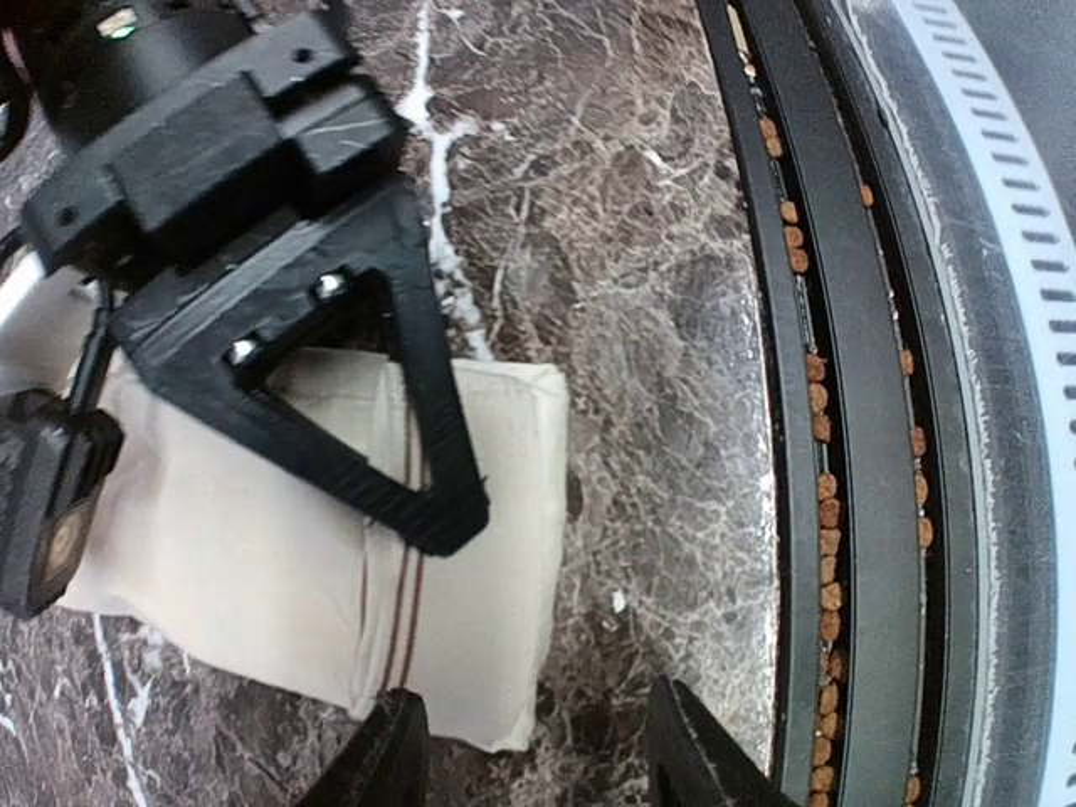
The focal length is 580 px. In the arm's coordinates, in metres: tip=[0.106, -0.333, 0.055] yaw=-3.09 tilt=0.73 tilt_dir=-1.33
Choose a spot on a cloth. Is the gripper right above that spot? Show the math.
Cloth: pixel (266, 579)
Spot straight below the gripper: (566, 671)
Offset right in the picture ≈ -0.085 m
Offset up in the picture ≈ 0.021 m
Picture right, in the arm's axes = (cos(yaw), sin(yaw)) = (cos(-3.09), sin(-3.09)) = (-0.999, -0.052)
Picture up, in the arm's axes = (-sin(yaw), cos(yaw)) = (0.052, -0.999)
Move = offset right × picture right + offset up × picture up = -0.085 × (-0.999, -0.052) + 0.021 × (0.052, -0.999) = (0.086, -0.017) m
Goal = tip + move = (0.106, -0.333) + (0.086, -0.017) = (0.192, -0.350) m
Distance to move = √(0.086² + (-0.017)²) = 0.088 m
Lined up (within 0.02 m)? 0.088 ≥ 0.02, so no
